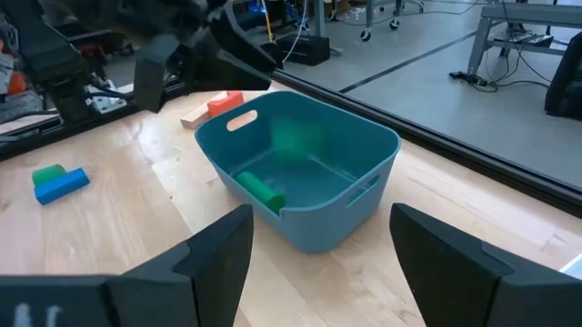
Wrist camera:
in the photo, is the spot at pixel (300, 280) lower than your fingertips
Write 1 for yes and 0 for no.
1

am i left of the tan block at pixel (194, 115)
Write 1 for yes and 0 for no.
0

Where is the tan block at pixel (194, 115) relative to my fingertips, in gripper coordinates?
17.9 cm left, 4.2 cm down, 40.2 cm forward

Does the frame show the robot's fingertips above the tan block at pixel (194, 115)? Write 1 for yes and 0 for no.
0

